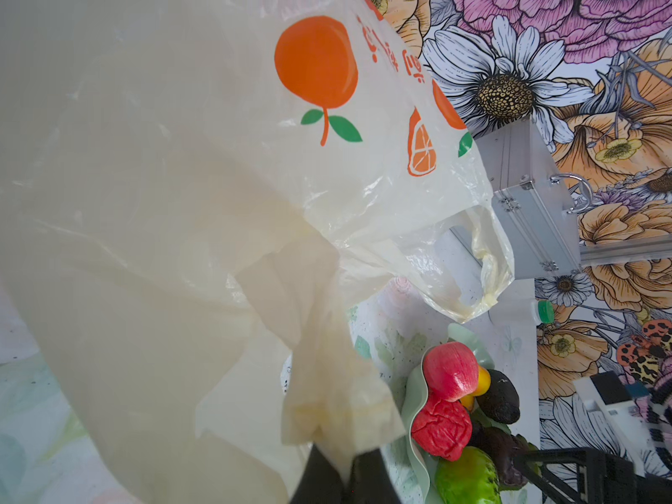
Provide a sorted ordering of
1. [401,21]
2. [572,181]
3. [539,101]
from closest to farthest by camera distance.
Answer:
[401,21], [539,101], [572,181]

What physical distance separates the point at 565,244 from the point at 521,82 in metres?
0.279

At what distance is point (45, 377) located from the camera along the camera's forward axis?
194mm

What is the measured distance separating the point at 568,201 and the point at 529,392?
0.425m

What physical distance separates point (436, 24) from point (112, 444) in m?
0.619

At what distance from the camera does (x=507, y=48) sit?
0.445 m

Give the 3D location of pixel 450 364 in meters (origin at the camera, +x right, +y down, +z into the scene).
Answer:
(0.134, 0.123, 0.330)

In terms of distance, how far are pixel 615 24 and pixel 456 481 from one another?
0.609m

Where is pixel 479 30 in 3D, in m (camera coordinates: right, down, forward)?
(0.230, -0.333, 0.434)

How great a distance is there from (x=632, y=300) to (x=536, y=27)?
68.7cm

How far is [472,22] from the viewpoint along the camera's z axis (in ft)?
1.407

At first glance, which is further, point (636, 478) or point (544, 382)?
point (544, 382)

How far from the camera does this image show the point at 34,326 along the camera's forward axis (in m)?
0.193

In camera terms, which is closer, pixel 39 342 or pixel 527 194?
pixel 39 342

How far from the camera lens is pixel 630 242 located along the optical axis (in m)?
0.718

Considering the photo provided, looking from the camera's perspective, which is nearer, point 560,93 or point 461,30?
point 461,30

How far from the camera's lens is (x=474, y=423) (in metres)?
0.390

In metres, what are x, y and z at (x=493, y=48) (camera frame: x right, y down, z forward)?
(0.262, -0.316, 0.451)

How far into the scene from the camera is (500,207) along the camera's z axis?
460mm

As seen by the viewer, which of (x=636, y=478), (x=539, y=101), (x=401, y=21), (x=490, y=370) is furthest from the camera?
(x=539, y=101)

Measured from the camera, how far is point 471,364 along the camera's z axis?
1.078 feet

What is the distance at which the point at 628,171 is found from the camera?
0.564 metres

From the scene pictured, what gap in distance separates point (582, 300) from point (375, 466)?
990 mm
